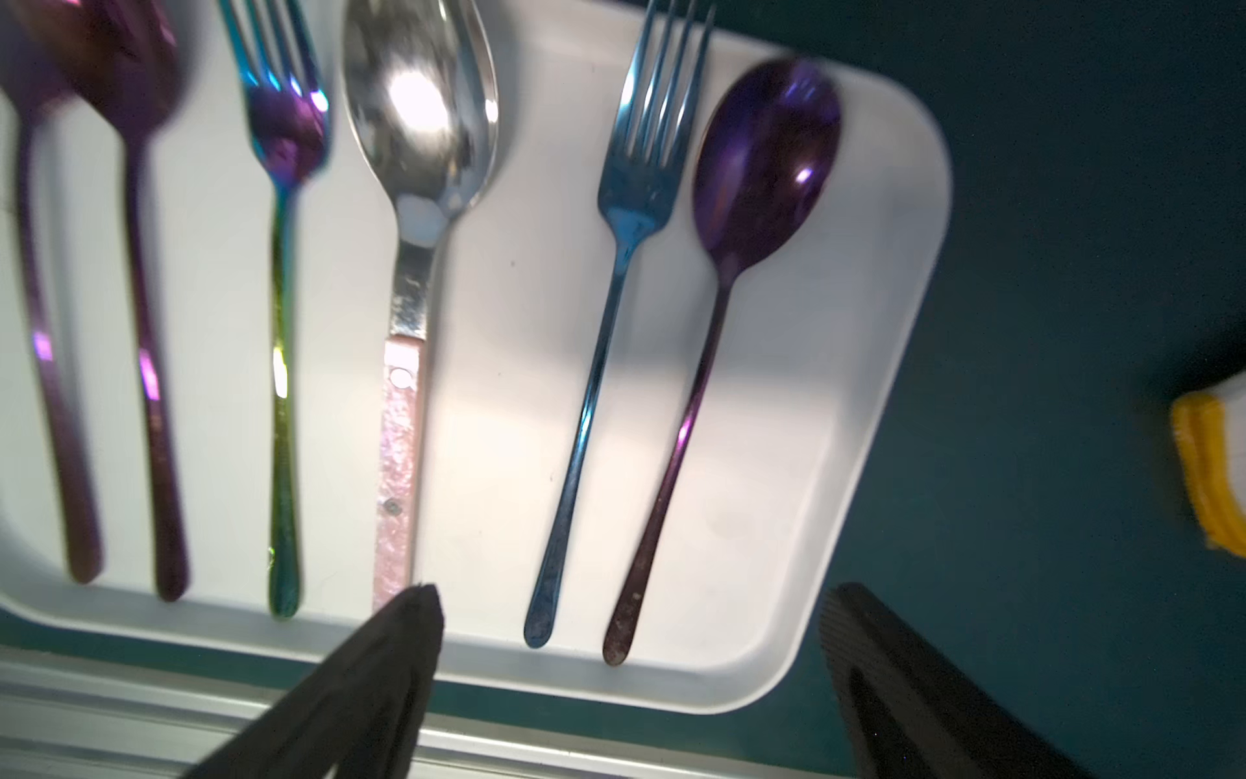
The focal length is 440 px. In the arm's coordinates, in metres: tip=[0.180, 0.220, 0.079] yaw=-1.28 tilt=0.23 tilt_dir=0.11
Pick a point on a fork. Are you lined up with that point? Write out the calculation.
Fork: at (646, 150)
Going straight down, the gripper lands at: (627, 474)
Error right in the picture ~ 0.005 m
Error up in the picture ~ 0.103 m
Picture right, in the arm's axes = (cos(yaw), sin(yaw)) = (cos(-1.28), sin(-1.28)) = (0.287, -0.958)
Picture up, in the arm's axes = (-sin(yaw), cos(yaw)) = (0.958, 0.287)
Move = error right * picture right + error up * picture up = 0.005 * (0.287, -0.958) + 0.103 * (0.958, 0.287) = (0.100, 0.025) m
Goal = tip + move = (0.180, 0.220) + (0.100, 0.025) = (0.280, 0.245) m
Length of the move = sqrt(0.100**2 + 0.025**2) = 0.103 m
Lined up (within 0.02 m)? 0.103 >= 0.02, so no
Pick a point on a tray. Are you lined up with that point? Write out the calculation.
Tray: at (824, 309)
Going straight down, the gripper lands at: (627, 474)
Error right in the picture ~ 0.068 m
Error up in the picture ~ 0.057 m
Picture right, in the arm's axes = (cos(yaw), sin(yaw)) = (cos(-1.28), sin(-1.28)) = (0.287, -0.958)
Picture up, in the arm's axes = (-sin(yaw), cos(yaw)) = (0.958, 0.287)
Move = error right * picture right + error up * picture up = 0.068 * (0.287, -0.958) + 0.057 * (0.958, 0.287) = (0.074, -0.049) m
Goal = tip + move = (0.180, 0.220) + (0.074, -0.049) = (0.254, 0.171) m
Length of the move = sqrt(0.074**2 + (-0.049)**2) = 0.089 m
Lined up (within 0.02 m)? 0.089 >= 0.02, so no
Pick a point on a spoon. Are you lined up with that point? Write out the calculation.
Spoon: at (772, 136)
Going straight down, the gripper lands at: (627, 474)
Error right in the picture ~ 0.040 m
Error up in the picture ~ 0.105 m
Picture right, in the arm's axes = (cos(yaw), sin(yaw)) = (cos(-1.28), sin(-1.28)) = (0.287, -0.958)
Picture up, in the arm's axes = (-sin(yaw), cos(yaw)) = (0.958, 0.287)
Move = error right * picture right + error up * picture up = 0.040 * (0.287, -0.958) + 0.105 * (0.958, 0.287) = (0.112, -0.008) m
Goal = tip + move = (0.180, 0.220) + (0.112, -0.008) = (0.292, 0.212) m
Length of the move = sqrt(0.112**2 + (-0.008)**2) = 0.112 m
Lined up (within 0.02 m)? 0.112 >= 0.02, so no
